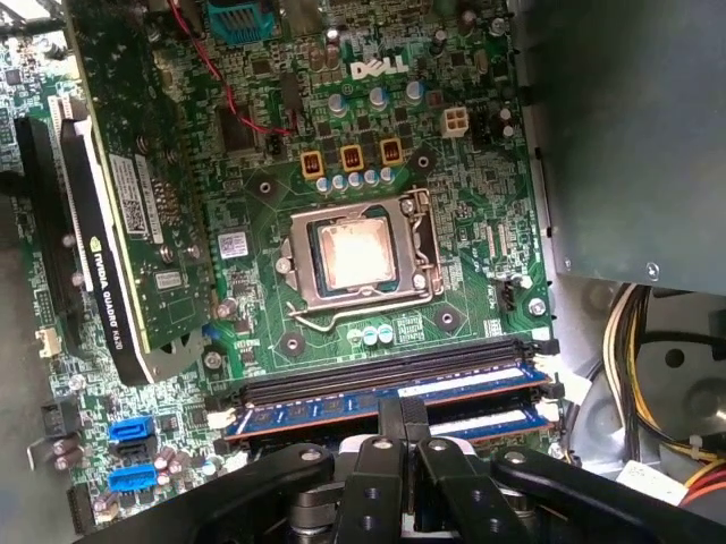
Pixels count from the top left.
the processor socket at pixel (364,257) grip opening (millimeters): 51
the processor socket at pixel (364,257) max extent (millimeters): 73
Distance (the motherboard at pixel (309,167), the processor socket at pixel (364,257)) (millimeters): 48
